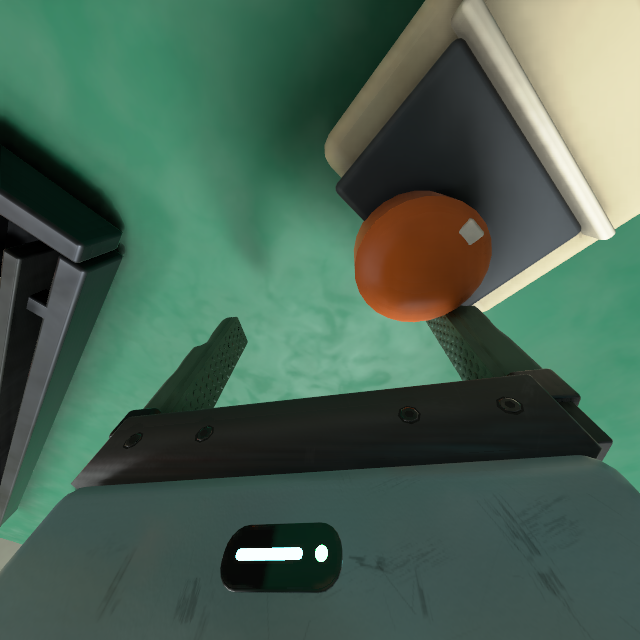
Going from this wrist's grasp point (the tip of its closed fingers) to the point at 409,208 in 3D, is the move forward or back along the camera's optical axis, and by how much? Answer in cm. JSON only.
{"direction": "back", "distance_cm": 6.5}

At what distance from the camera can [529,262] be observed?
113mm

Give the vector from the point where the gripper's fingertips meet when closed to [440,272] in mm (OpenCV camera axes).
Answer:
(41, -16, -58)

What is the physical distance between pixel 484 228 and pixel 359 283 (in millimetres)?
48

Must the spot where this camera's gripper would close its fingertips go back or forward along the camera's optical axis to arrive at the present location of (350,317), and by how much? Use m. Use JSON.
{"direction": "forward", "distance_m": 0.055}

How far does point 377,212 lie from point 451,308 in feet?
0.164

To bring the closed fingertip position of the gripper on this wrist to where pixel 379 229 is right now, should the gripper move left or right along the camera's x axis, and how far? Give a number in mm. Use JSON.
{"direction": "right", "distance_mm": 17}

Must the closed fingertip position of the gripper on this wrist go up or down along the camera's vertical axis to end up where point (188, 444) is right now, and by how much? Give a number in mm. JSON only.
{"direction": "down", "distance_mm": 33}

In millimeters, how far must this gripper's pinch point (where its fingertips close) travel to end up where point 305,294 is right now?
54

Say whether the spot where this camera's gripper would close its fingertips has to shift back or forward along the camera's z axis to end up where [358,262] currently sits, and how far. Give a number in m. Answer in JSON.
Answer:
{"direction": "back", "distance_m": 0.052}

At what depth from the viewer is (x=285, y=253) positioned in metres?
0.184

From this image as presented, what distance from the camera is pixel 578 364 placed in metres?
0.210

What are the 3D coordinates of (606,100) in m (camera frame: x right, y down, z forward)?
(0.099, -0.076, 0.087)

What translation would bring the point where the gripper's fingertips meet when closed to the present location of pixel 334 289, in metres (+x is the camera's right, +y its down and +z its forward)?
(0.007, -0.021, 0.043)

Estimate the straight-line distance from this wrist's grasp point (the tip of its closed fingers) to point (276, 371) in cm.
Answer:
12.1

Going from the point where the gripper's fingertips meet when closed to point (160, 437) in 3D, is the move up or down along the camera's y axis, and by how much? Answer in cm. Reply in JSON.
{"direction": "down", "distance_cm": 3.3}

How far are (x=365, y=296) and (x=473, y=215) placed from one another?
1.87 inches

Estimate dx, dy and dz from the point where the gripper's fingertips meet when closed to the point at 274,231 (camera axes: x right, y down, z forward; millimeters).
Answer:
(-37, -60, 24)

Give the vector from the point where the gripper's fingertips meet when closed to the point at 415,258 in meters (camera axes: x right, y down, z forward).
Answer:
(0.031, -0.020, -0.060)

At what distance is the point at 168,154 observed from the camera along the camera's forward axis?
0.518 feet
